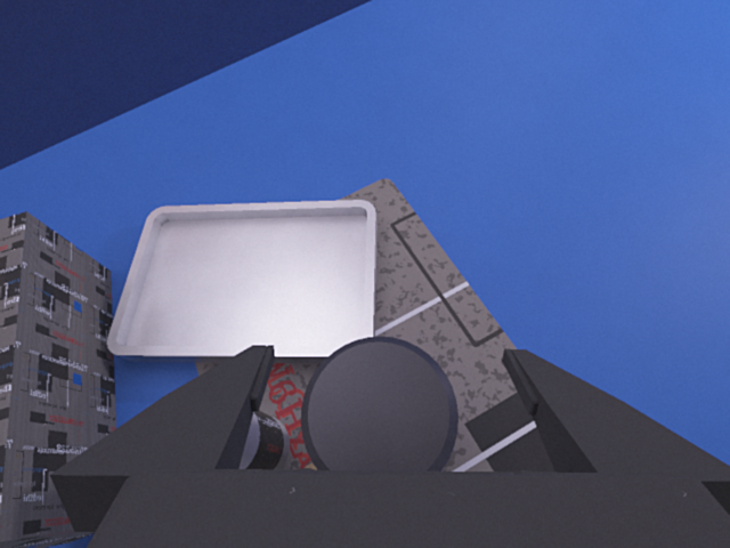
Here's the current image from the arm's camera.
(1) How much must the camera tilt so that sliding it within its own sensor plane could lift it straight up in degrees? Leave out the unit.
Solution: 63
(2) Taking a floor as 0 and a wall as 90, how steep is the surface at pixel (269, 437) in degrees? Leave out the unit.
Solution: 90
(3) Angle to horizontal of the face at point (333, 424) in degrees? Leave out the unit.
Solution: 0
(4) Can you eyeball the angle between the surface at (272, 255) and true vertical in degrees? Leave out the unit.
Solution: 90
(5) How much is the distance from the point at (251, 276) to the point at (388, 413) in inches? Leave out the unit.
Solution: 8.1
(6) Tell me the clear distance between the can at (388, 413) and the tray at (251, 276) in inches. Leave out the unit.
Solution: 0.9
